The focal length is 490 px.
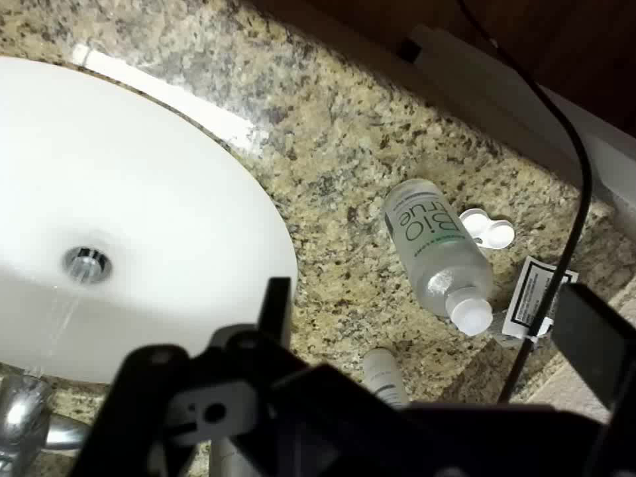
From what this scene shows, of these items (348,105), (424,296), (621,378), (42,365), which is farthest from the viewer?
(42,365)

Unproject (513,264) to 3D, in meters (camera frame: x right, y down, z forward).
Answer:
(0.206, 0.027, 0.503)

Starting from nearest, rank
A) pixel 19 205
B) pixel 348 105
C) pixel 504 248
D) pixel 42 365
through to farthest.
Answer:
pixel 348 105
pixel 19 205
pixel 504 248
pixel 42 365

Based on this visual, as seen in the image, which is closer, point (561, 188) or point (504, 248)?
point (561, 188)

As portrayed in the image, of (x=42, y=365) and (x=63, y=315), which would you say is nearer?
(x=63, y=315)

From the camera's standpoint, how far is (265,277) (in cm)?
48.3

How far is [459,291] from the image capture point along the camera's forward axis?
0.325m

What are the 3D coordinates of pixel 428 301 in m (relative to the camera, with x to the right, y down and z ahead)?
(0.079, 0.045, 0.346)

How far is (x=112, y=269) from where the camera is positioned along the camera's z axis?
1.541ft

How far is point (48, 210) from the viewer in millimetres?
434

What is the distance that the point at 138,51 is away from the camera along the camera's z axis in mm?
364

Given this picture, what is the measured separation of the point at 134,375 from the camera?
0.102 m

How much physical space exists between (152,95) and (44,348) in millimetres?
305

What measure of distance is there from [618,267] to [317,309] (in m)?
0.294

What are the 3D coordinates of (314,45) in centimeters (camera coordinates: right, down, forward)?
(-0.2, -14.7, 37.1)

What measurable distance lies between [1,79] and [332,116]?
250 millimetres

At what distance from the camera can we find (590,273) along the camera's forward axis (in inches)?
18.48

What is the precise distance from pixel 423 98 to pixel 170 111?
0.678ft

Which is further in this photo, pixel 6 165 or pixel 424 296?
pixel 6 165

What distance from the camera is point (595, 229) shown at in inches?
18.96

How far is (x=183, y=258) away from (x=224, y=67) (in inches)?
7.24

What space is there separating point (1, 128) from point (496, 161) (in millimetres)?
414

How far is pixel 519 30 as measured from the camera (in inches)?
48.11
